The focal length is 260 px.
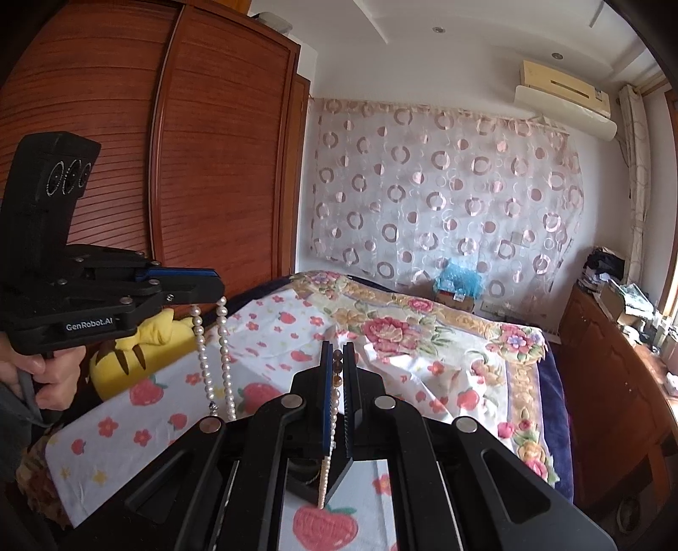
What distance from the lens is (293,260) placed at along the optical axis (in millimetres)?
2485

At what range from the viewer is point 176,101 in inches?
23.94

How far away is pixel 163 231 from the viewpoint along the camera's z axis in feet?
2.526

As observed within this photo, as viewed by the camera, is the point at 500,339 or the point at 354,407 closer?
the point at 354,407

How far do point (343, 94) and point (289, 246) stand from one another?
148.0 cm

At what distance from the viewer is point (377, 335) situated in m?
1.107

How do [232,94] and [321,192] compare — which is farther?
[321,192]

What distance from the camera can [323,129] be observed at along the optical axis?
1.974m

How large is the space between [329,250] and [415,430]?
2.308m

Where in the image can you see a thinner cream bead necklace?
(325,474)

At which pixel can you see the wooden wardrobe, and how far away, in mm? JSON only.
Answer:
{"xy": [191, 170], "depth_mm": 796}

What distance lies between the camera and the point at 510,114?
4.211ft

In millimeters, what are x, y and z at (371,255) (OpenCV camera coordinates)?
(281, -257, 2172)

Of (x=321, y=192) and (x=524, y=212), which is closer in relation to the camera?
(x=524, y=212)

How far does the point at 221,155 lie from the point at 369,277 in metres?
1.604

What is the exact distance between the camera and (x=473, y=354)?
0.995 metres

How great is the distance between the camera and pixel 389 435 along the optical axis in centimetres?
6.9

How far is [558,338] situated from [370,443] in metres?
2.243

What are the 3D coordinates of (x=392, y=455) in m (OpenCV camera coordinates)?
(0.016, 0.049, 0.063)
